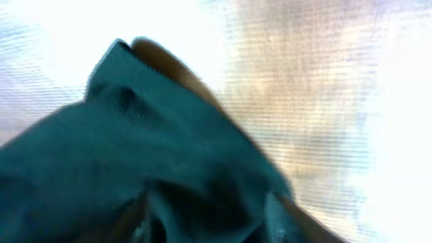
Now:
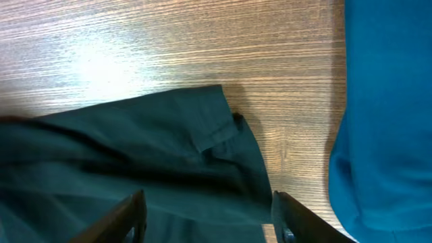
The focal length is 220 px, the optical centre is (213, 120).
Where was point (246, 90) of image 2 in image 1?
out of view
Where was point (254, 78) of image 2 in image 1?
out of view
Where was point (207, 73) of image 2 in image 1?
out of view
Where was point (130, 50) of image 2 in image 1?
out of view
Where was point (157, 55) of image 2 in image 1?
out of view
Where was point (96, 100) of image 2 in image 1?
out of view
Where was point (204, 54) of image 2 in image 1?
out of view
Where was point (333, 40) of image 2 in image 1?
out of view
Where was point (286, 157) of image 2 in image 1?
out of view
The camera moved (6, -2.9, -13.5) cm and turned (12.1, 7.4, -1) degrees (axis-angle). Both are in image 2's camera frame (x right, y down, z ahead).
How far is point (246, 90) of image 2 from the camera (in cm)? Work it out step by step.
Same point in image 1: out of view, so can't triangulate
Depth by eye ≈ 19.3 cm
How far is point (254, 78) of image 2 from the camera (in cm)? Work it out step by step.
Same point in image 1: out of view, so can't triangulate
Depth by eye ≈ 18.9 cm
